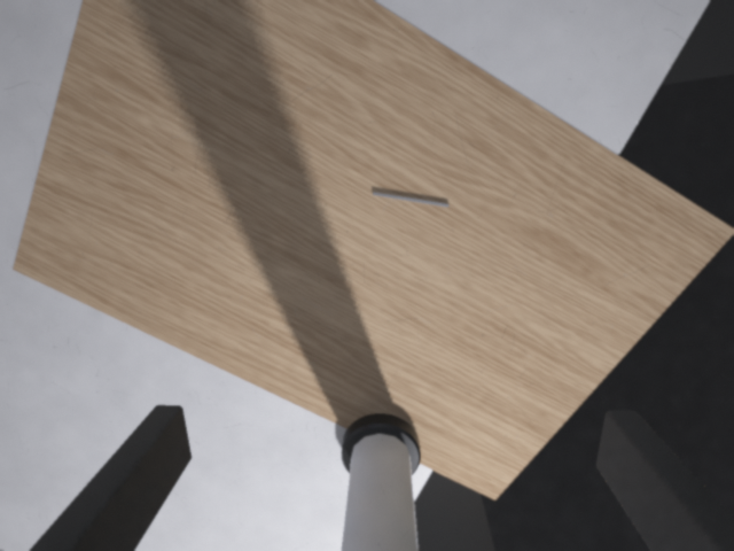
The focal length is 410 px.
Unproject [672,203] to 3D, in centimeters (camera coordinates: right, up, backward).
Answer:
(27.7, 6.5, -37.5)

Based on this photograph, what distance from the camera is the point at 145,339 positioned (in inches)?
17.58

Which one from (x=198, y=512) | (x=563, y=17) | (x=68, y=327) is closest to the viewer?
(x=563, y=17)

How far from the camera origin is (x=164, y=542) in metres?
0.550

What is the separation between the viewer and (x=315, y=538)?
0.536m

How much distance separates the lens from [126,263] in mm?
417

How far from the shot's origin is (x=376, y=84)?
1.156 feet

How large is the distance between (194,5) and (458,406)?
45.5cm

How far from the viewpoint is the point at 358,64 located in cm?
34.8

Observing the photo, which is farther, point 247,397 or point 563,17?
point 247,397

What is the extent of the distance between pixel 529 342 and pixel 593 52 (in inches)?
10.55

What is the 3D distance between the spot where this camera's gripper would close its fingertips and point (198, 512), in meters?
0.548

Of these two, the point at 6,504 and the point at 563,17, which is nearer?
the point at 563,17

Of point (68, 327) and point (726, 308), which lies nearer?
point (68, 327)

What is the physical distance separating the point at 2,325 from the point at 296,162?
37.3cm

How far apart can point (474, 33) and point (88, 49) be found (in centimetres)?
32.5

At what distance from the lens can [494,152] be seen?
36.7 centimetres

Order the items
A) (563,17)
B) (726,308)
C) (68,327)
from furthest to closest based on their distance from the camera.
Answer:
(726,308) → (68,327) → (563,17)

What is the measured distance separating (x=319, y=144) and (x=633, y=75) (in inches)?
10.60

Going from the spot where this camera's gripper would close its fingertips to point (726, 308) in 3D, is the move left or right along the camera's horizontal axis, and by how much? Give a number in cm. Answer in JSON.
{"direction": "right", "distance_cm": 51.8}

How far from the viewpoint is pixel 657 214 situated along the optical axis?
1.243ft

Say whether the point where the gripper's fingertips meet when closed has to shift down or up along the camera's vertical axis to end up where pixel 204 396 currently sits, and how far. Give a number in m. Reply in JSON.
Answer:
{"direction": "down", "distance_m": 0.098}

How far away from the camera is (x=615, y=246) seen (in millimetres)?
390

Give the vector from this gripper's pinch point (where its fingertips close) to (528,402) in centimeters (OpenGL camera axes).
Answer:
(17.1, -9.9, -35.0)

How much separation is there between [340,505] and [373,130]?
443 millimetres

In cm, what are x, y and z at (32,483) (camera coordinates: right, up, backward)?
(-42.4, -26.4, -52.5)

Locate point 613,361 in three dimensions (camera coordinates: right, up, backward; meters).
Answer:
(0.256, -0.089, -0.431)
